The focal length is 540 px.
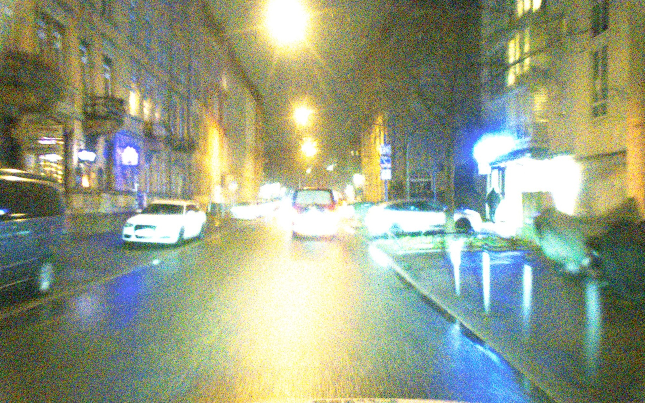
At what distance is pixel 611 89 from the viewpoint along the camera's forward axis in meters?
18.2

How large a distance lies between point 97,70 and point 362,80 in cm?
1295

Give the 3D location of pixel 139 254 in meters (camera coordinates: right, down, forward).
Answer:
(-5.87, 1.68, 16.90)

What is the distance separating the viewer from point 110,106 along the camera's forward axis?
22.0 m

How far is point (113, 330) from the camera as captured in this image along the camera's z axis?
6.47 meters

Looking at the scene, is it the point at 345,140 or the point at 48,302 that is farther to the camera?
the point at 345,140

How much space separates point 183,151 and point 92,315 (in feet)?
93.0

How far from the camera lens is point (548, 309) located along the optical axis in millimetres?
7628

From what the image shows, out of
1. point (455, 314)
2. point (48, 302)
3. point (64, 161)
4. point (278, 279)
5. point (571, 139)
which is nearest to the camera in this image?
point (455, 314)

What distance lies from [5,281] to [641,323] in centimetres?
833

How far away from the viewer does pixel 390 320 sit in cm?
709

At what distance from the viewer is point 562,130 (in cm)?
2371

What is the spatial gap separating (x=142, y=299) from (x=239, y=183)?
49.1m

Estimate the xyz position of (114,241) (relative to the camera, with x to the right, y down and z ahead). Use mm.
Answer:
(-6635, 1285, 16886)

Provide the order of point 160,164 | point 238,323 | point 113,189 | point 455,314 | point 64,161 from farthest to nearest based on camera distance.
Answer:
point 160,164
point 113,189
point 64,161
point 455,314
point 238,323

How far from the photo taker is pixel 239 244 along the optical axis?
1894cm

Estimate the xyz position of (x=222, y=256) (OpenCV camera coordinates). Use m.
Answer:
(-2.95, 1.55, 15.23)

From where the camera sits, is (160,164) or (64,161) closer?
(64,161)

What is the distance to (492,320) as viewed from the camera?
23.8 feet

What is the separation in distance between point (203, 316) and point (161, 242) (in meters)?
10.6

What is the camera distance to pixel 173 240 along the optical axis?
56.8 feet

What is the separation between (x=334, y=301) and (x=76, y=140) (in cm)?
1584

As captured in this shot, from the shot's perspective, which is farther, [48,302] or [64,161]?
[64,161]
